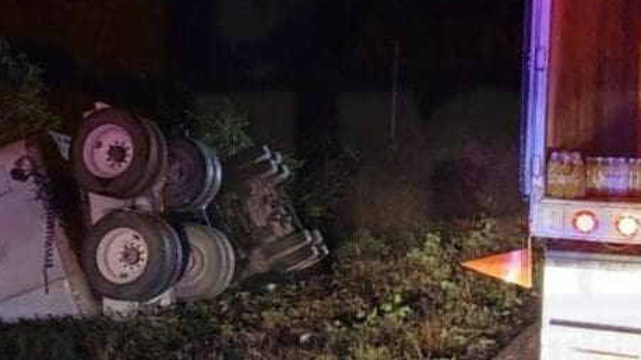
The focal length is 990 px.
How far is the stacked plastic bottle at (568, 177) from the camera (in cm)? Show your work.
Endpoints: (566, 150), (566, 198)
Physical span ≈ 26.1 cm
Apparent span = 198 - 150 = 48 px
Distance = focal length · physical span / apparent span = 990 · 26.1 / 48 = 538.3 cm
